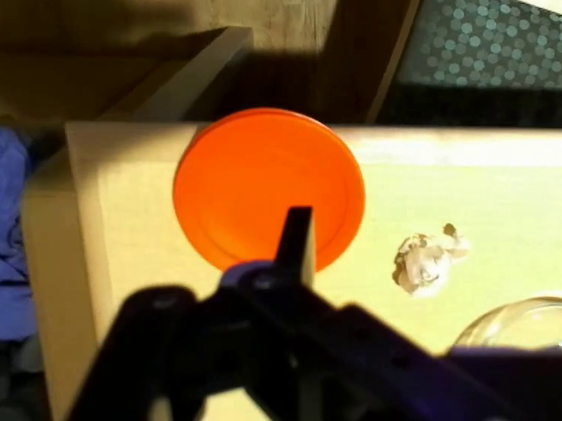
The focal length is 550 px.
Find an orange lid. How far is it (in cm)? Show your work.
Location: (268, 162)
Edges: (174, 189), (364, 189)
Span in the image = 364 - 174 = 190 px
Actual span ≈ 15.0 cm
Depth = focal length × actual span / span in the image = 550 × 15.0 / 190 = 43.4 cm
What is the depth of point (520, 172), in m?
0.478
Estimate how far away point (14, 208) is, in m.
0.643
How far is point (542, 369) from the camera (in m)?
0.092
